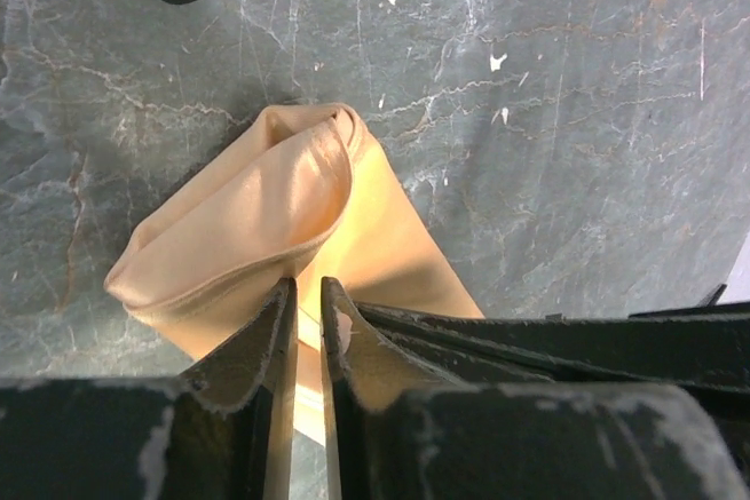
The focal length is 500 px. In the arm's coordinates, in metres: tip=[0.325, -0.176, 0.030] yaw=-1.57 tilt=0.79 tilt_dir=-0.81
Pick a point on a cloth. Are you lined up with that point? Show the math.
Cloth: pixel (297, 211)
Spot straight below the gripper: (270, 264)
Offset right in the picture ≈ -0.001 m
Offset up in the picture ≈ 0.023 m
Picture right, in the arm's axes = (cos(yaw), sin(yaw)) = (cos(-1.57), sin(-1.57)) = (0.001, -1.000)
Picture up, in the arm's axes = (-sin(yaw), cos(yaw)) = (1.000, 0.001)
Move = offset right * picture right + offset up * picture up = -0.001 * (0.001, -1.000) + 0.023 * (1.000, 0.001) = (0.023, 0.001) m
Target = tip + move = (0.325, -0.176) + (0.023, 0.001) = (0.348, -0.175) m
Length of the move = sqrt(0.023^2 + 0.001^2) = 0.023 m
Lined up (within 0.02 m)? 0.023 >= 0.02, so no
